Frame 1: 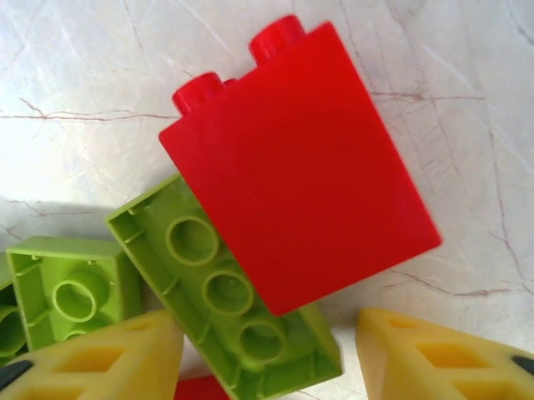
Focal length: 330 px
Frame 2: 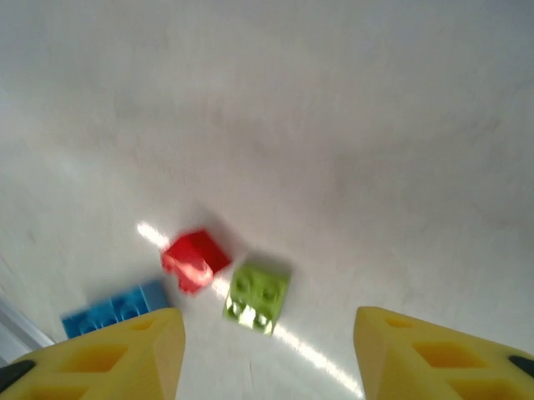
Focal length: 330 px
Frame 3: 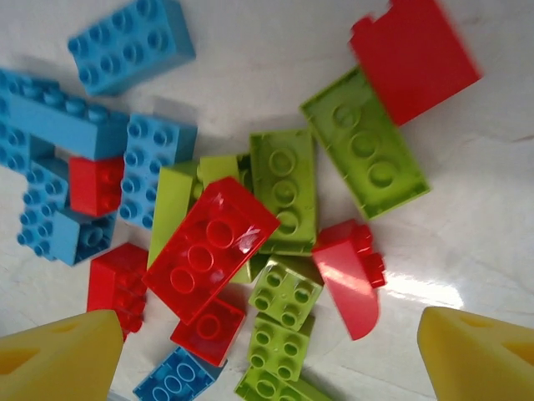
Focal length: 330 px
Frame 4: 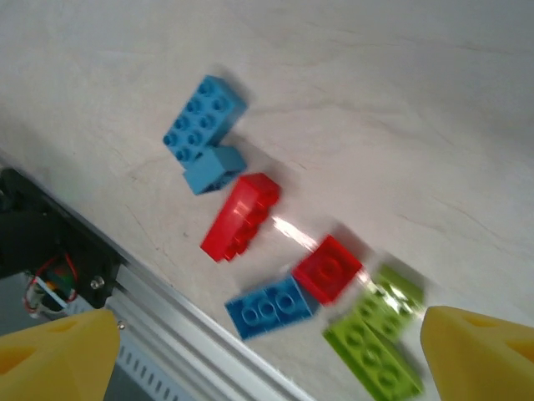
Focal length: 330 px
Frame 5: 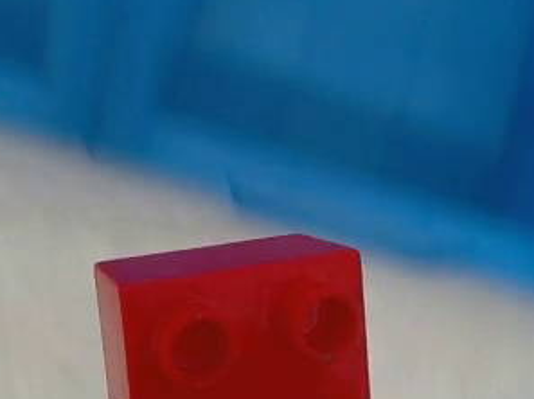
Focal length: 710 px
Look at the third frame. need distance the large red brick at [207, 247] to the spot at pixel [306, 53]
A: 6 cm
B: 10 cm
B
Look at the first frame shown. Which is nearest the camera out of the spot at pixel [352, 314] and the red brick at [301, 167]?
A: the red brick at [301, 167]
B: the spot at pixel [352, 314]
A
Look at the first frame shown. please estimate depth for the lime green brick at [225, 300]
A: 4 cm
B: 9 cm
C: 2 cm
B
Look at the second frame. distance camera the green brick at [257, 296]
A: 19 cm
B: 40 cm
A
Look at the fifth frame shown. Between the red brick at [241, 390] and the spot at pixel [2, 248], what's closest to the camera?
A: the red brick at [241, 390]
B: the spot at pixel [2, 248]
A
